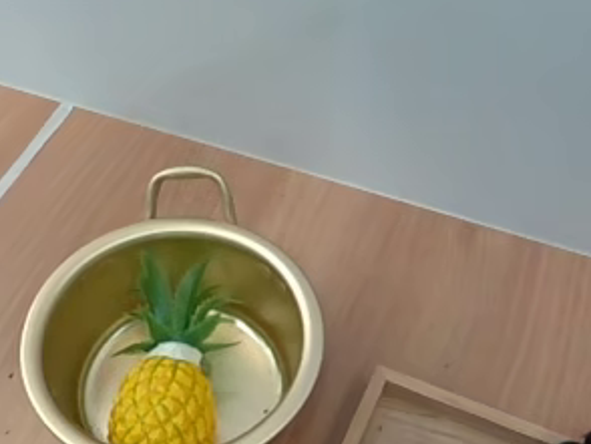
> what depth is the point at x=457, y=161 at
About 52.8 centimetres.
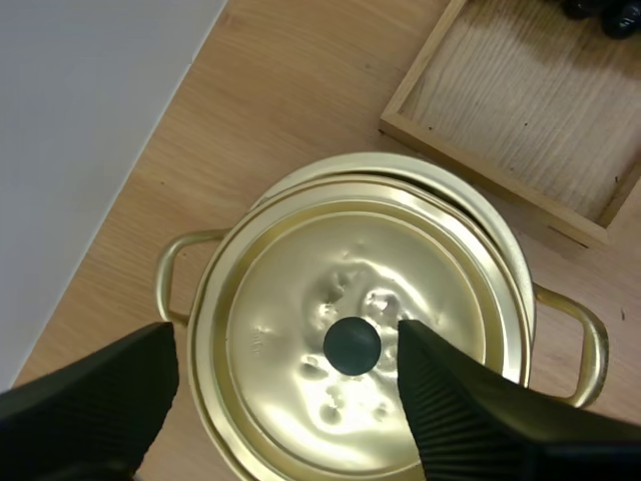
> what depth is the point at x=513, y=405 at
About 6.3 centimetres.
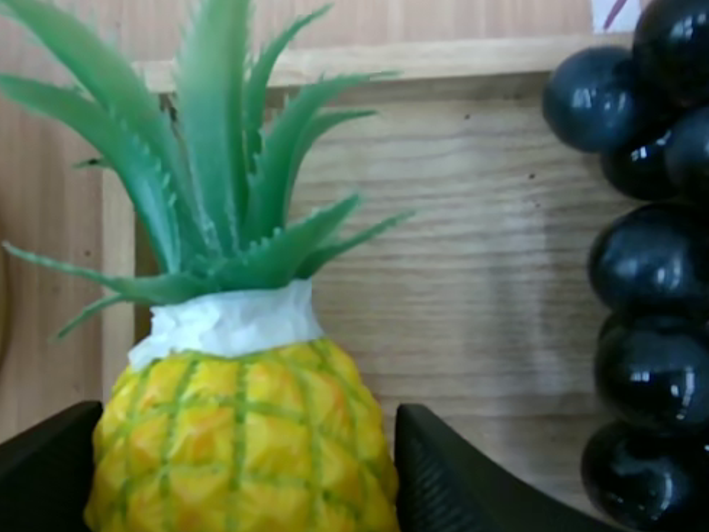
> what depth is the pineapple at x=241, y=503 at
About 8.1 centimetres.
